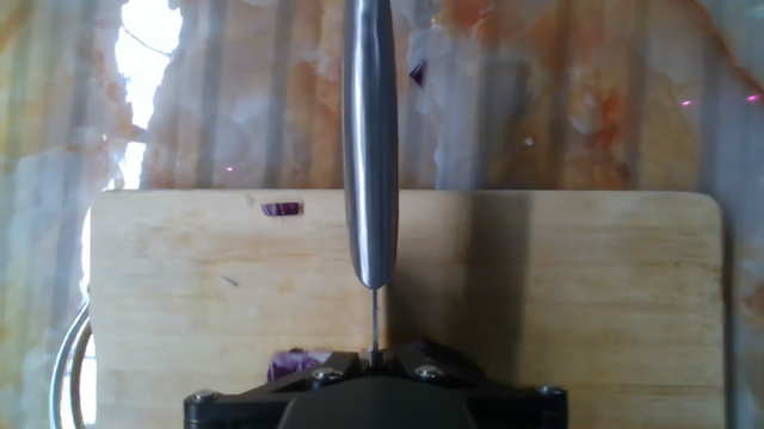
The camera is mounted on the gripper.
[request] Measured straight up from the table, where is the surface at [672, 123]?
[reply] 0.0 cm
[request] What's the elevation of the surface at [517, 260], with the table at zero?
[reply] 1.8 cm
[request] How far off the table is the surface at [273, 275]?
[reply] 1.9 cm
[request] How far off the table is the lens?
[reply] 30.3 cm
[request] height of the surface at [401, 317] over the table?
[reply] 1.8 cm
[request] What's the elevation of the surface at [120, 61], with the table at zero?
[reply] 0.0 cm
